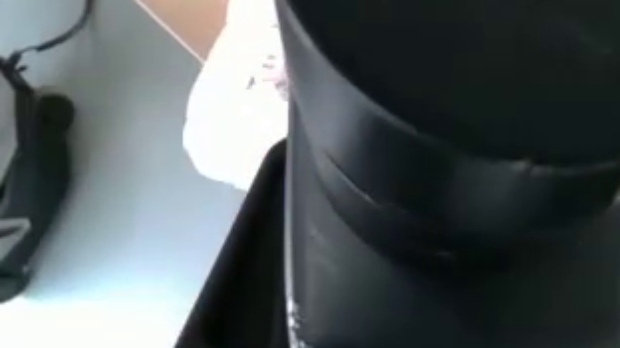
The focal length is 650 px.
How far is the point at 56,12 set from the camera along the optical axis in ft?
7.089

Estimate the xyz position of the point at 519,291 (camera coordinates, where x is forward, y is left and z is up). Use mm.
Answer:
(68, -23, -13)

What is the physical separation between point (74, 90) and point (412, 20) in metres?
2.101

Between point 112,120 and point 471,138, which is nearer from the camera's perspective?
point 471,138

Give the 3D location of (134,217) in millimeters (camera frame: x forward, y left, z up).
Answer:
(1727, 455, -116)

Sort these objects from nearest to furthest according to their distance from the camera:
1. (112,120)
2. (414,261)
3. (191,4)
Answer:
(414,261) < (191,4) < (112,120)

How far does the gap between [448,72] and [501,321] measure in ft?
0.114

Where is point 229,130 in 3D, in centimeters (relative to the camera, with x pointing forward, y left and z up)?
(45.7, 5.5, 3.0)

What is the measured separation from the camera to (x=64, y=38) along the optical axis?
6.902 feet

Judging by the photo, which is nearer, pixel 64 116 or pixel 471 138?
pixel 471 138

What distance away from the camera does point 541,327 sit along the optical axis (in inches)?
2.67

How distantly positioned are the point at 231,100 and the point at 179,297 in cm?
117.6

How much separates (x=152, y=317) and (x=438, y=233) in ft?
5.384

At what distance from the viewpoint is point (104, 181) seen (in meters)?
1.833

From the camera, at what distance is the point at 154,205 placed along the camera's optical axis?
1.686 meters

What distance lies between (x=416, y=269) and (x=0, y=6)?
2.659m

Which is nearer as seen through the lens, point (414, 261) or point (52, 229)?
point (414, 261)

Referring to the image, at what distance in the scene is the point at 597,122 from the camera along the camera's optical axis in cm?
4.3

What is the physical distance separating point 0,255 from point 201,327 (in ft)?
6.279

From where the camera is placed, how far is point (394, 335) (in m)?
0.069

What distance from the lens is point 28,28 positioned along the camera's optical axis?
2254 mm

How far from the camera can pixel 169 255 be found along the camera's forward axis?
1615 millimetres

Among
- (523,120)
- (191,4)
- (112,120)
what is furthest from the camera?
(112,120)
